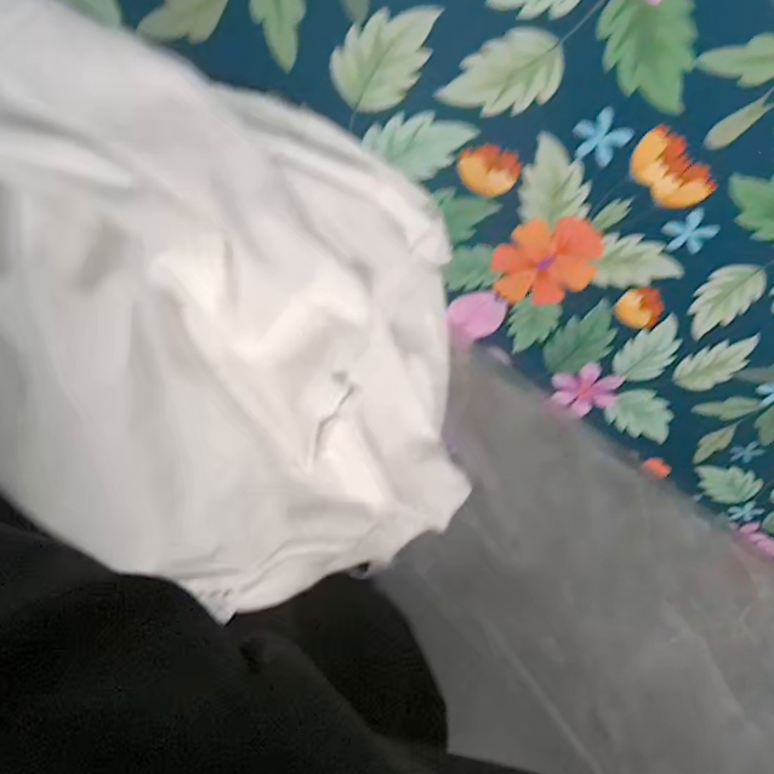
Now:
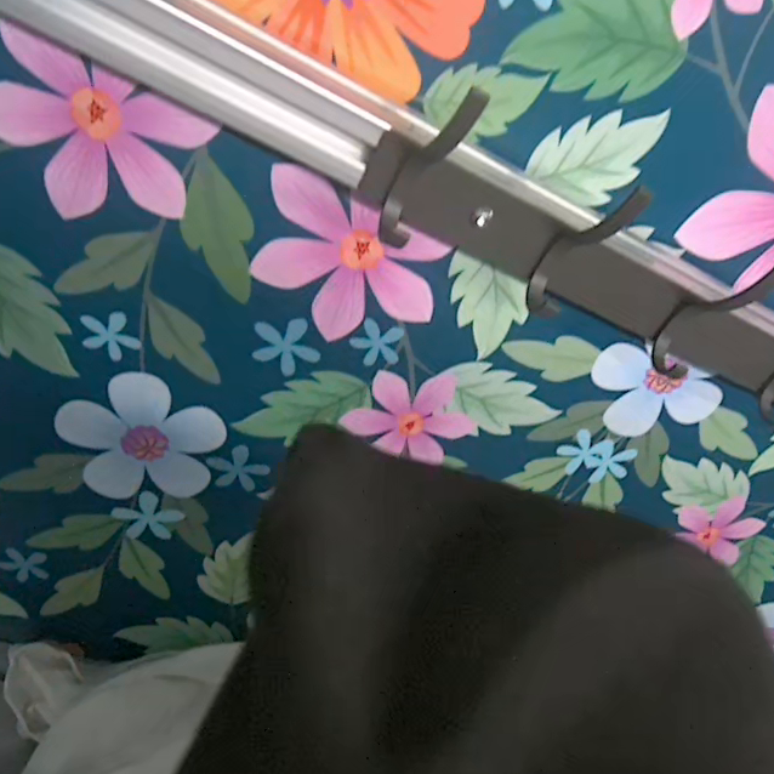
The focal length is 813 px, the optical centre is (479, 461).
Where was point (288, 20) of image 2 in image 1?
out of view
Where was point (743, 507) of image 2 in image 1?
out of view
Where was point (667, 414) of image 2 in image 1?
out of view
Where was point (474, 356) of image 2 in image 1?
out of view
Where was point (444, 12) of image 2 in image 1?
out of view
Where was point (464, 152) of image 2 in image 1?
out of view
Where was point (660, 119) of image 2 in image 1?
out of view
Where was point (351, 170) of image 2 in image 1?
out of view
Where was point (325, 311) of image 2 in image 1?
out of view
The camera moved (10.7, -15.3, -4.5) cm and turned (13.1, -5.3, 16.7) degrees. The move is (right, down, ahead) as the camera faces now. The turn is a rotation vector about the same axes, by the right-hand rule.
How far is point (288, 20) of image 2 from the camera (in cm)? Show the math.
In image 1: out of view, so can't triangulate
Estimated depth ~ 32.3 cm
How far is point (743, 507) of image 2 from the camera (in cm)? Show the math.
In image 1: out of view, so can't triangulate
Estimated depth ~ 56.3 cm
